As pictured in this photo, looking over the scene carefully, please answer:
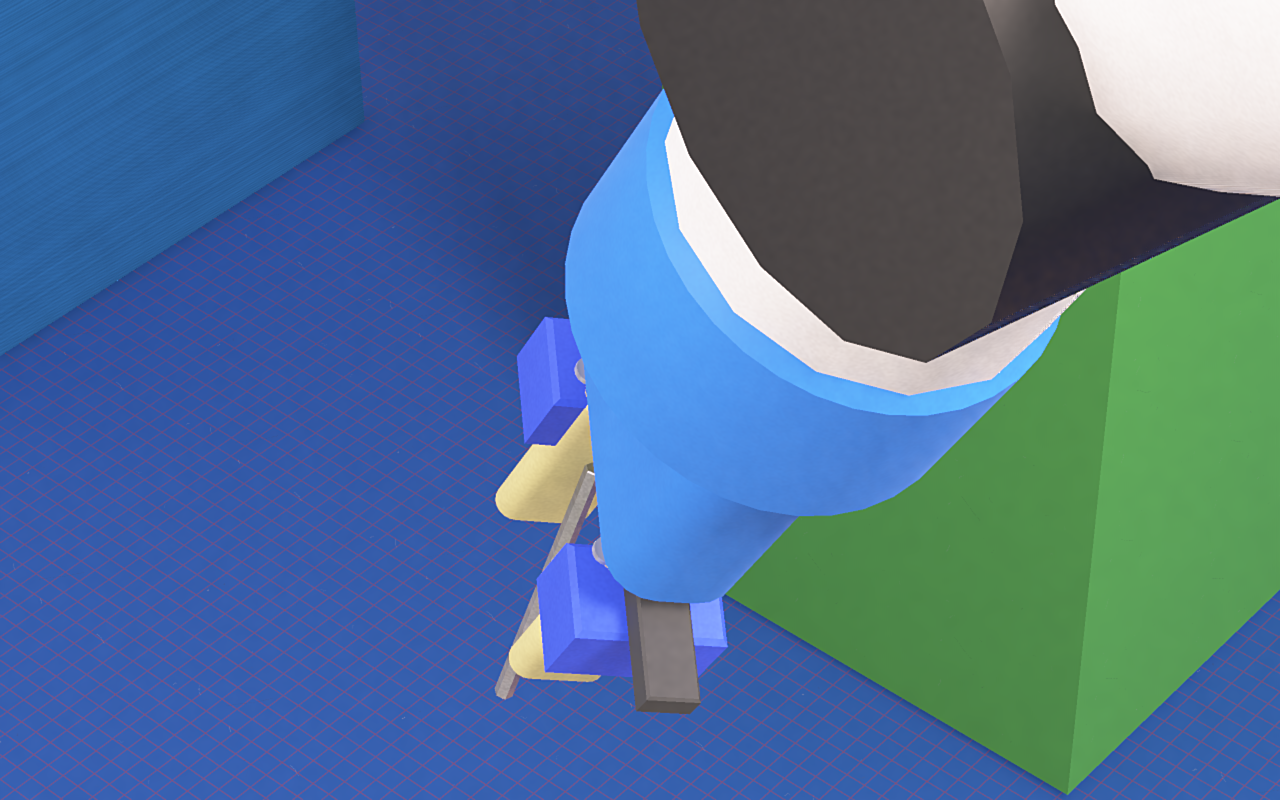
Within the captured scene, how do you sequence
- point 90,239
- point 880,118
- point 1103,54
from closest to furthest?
point 1103,54 → point 880,118 → point 90,239

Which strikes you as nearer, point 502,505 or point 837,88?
point 837,88

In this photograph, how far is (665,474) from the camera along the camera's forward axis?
0.530 metres

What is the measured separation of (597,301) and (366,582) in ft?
5.020

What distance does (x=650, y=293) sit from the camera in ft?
1.604

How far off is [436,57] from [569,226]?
0.226 metres

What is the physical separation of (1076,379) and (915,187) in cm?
129.6

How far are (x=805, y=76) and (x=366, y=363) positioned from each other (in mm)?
1764

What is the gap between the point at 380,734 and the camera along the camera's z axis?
1.924 m

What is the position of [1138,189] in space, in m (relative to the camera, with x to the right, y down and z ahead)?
(0.060, -0.025, 0.405)

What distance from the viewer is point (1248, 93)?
0.361 meters

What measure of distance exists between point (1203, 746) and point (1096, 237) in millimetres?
1540

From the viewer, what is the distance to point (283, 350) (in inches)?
86.11

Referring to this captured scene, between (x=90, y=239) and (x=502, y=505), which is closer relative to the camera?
(x=502, y=505)

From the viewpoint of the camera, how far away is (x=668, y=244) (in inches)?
18.99

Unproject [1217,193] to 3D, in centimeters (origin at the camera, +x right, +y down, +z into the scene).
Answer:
(7.2, -2.6, 41.8)

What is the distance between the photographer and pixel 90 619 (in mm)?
1999

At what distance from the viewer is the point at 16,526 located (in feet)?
6.766

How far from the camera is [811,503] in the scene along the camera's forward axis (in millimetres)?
509

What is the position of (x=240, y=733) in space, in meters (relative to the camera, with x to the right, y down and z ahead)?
(-0.230, 0.192, 1.927)

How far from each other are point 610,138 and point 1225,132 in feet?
6.542

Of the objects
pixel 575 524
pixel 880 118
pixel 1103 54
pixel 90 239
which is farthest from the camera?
pixel 90 239

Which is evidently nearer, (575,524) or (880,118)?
(880,118)
